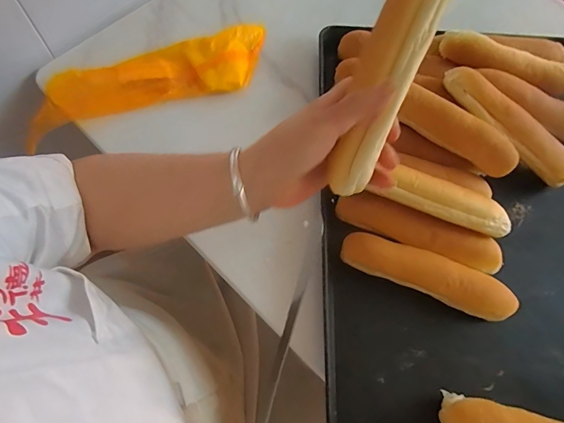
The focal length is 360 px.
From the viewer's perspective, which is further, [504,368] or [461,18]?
[461,18]

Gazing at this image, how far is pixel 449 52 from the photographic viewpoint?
1.652ft

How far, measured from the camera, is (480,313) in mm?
400

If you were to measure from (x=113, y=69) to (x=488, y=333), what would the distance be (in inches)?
22.70

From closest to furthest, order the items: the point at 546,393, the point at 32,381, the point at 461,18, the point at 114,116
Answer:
the point at 32,381 → the point at 546,393 → the point at 114,116 → the point at 461,18

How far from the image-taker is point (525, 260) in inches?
17.89

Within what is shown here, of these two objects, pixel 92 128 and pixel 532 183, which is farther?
pixel 532 183

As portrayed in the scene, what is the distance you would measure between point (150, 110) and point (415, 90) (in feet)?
1.114

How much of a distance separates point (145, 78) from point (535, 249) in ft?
1.789

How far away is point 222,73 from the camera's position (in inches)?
19.17

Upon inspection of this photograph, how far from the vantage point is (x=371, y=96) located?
25.8cm

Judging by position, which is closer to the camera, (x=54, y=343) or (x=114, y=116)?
(x=54, y=343)

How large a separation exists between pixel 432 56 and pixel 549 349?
1.237ft

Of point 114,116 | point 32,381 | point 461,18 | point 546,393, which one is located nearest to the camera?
point 32,381

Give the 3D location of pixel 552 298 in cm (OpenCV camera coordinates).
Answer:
(30.6, 10.0, 43.6)

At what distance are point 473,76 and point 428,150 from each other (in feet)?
0.334

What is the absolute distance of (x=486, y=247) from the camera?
41.7 cm

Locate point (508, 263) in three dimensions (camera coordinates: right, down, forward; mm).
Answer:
(269, 62, 454)

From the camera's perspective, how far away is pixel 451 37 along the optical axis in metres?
0.503

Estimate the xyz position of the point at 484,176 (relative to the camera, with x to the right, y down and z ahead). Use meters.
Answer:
(0.257, -0.046, 0.484)

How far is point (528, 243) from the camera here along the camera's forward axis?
0.463 meters

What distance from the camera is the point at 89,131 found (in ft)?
1.448

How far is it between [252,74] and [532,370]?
0.479m
